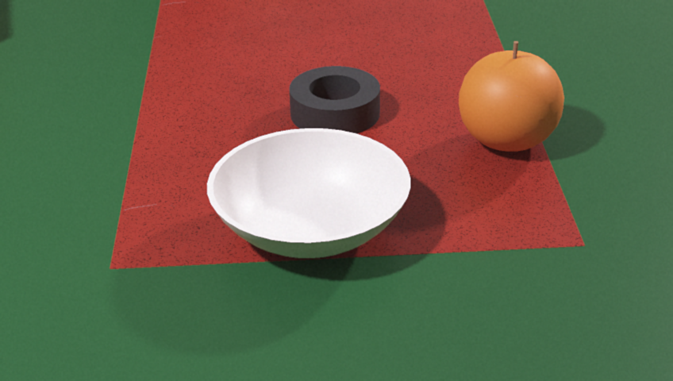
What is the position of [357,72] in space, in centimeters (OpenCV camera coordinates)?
(1.3, -7.5, 67.5)

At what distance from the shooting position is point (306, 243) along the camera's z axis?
0.511 metres

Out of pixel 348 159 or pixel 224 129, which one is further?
pixel 224 129

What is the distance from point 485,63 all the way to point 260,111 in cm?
15.0

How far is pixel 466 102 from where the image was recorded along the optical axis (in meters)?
0.611

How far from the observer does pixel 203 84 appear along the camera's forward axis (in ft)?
2.312

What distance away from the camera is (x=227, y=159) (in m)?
0.573

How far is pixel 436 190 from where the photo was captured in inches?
23.52

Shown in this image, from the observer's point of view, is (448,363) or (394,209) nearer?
(448,363)

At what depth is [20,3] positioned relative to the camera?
2.681 ft

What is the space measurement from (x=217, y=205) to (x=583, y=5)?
0.387m

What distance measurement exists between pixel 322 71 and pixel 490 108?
128 millimetres

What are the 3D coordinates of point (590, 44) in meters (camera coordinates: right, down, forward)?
(0.179, -0.103, 0.745)

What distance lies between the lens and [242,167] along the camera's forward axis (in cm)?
58.2

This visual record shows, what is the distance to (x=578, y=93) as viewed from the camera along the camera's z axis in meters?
0.687

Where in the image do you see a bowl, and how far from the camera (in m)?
(309, 191), 0.592 m

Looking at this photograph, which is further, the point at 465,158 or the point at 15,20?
the point at 15,20

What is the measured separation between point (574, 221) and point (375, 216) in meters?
0.108
